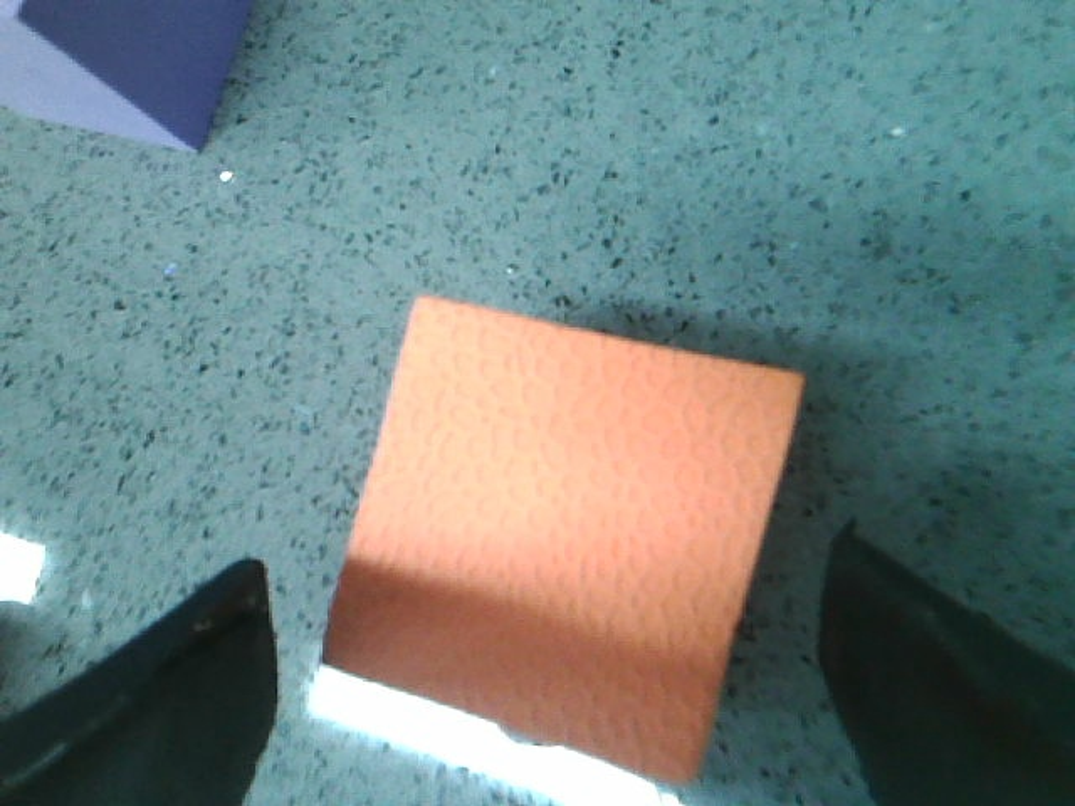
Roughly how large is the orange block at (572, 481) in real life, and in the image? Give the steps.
True span: about 5.7 cm
Endpoints: (506, 726), (611, 337)
Apparent span = sqrt((611 - 506)^2 + (726 - 337)^2) = 403 px
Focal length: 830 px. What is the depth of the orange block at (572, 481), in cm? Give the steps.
Depth = focal length * true span / apparent span = 830 * 5.7 / 403 = 11.7 cm
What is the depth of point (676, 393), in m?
0.119
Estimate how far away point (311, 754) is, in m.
0.182
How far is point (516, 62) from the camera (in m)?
0.202
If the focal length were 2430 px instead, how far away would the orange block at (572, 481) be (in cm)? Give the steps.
Depth = focal length * true span / apparent span = 2430 * 5.7 / 403 = 34.4 cm
